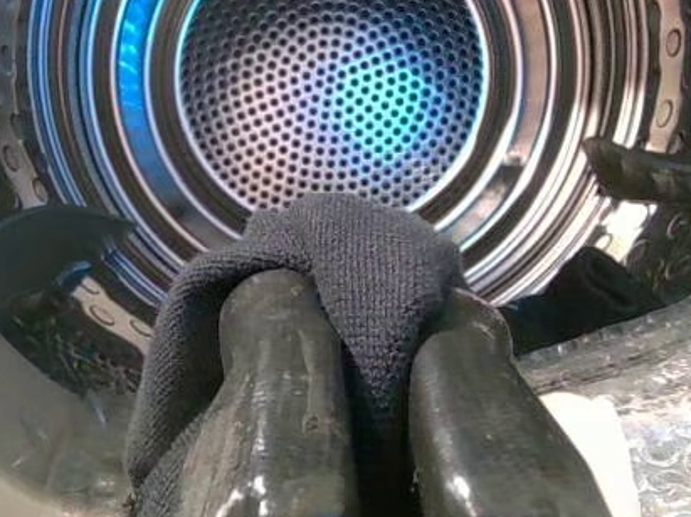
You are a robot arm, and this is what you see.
How far away from the viewer does the spot at (x=522, y=230) sit? -> 0.711 metres
Estimate depth: the open washer drum located at (x=332, y=57). -> 0.743 metres
How far off is the dark knit garment located at (x=342, y=250) from whoever took this picture? -> 0.087 metres
distance from camera to the spot at (x=669, y=371)? -> 0.183 metres
Say the depth of the spot at (x=258, y=197). -> 0.743 metres
How far into the scene is the spot at (x=500, y=12), counting from the camera? -> 0.714 metres
Who's closer to the camera, the spot at (x=437, y=464) or the spot at (x=288, y=229)? -> the spot at (x=437, y=464)
I want to know how far the spot at (x=264, y=328) is from the camera. -> 0.077 metres
